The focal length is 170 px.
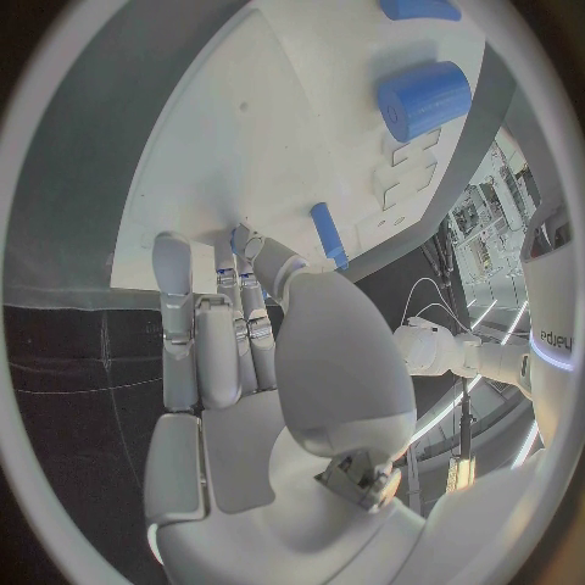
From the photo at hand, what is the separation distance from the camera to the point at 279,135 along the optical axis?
0.276ft

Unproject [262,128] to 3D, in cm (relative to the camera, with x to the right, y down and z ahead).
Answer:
(-1.4, -7.6, 7.7)

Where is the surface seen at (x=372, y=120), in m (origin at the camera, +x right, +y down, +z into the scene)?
(0.060, -0.098, 0.083)

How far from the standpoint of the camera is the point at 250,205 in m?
0.13

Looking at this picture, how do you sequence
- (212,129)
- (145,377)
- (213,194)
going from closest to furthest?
(212,129) < (213,194) < (145,377)

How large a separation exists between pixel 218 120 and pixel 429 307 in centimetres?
89.2

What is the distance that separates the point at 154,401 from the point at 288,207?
2.684ft

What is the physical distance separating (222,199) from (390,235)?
1.130ft

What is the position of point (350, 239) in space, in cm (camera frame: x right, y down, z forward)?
(10.2, -6.9, 25.1)

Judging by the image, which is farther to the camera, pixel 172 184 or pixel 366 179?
pixel 366 179

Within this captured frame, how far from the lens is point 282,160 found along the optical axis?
10.1cm

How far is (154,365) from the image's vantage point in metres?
0.56

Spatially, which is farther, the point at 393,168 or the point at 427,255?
the point at 427,255

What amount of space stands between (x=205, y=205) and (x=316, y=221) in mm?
92

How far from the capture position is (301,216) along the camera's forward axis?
0.544 feet

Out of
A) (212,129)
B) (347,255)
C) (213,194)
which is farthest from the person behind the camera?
(347,255)

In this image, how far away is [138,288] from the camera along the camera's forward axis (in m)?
0.15

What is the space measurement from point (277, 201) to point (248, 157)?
0.05m

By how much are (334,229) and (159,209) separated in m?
0.14

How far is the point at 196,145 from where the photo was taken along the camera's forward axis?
0.07m

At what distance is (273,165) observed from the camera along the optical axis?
0.336ft

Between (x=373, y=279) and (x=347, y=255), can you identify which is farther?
(x=373, y=279)

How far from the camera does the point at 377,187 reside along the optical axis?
14.4 cm
